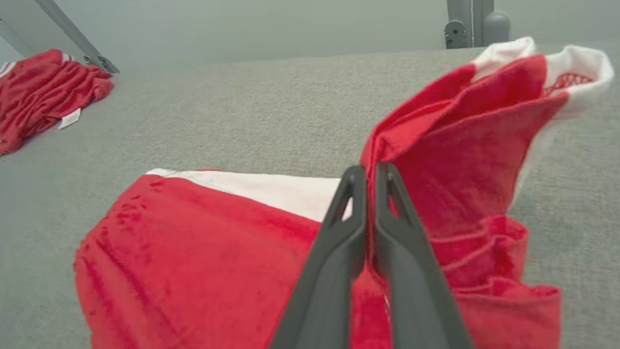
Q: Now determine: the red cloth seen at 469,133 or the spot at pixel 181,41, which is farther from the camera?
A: the spot at pixel 181,41
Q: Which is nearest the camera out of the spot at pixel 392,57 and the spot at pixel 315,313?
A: the spot at pixel 315,313
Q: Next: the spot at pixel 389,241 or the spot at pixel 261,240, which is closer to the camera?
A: the spot at pixel 389,241
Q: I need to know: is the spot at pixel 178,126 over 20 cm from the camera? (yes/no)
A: yes
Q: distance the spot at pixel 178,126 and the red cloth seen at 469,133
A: 31.6 cm
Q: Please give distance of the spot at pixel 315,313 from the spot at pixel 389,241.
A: 2.3 cm
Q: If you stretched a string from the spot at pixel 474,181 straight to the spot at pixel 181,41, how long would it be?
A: 87.6 cm
